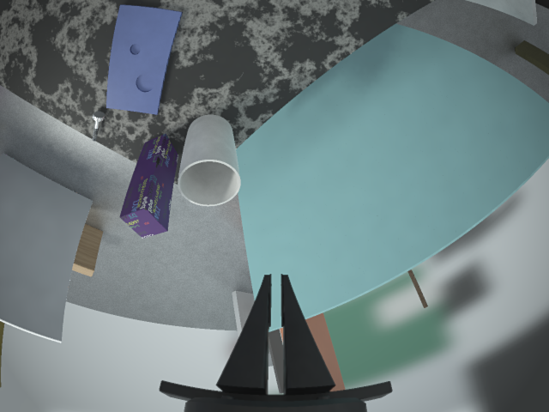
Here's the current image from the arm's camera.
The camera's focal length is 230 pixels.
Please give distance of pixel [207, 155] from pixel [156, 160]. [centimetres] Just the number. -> 12.7
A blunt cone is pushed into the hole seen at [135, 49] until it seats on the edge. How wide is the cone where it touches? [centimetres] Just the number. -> 2.2
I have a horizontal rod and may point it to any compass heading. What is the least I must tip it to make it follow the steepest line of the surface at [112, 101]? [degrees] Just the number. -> 0
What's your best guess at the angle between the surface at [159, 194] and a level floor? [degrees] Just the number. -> 90
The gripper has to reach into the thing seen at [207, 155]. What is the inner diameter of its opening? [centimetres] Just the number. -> 10.5
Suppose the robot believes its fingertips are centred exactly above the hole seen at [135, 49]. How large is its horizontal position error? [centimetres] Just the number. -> 20.4
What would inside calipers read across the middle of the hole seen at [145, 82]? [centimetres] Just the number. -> 4.1
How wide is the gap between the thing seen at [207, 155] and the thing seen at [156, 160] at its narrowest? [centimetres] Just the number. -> 3.8
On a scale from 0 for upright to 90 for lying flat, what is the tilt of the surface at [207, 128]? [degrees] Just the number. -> 1
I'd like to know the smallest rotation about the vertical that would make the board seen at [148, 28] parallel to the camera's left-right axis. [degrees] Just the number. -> 66
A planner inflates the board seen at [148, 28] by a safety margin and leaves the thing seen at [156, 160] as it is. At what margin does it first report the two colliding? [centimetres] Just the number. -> 5.5
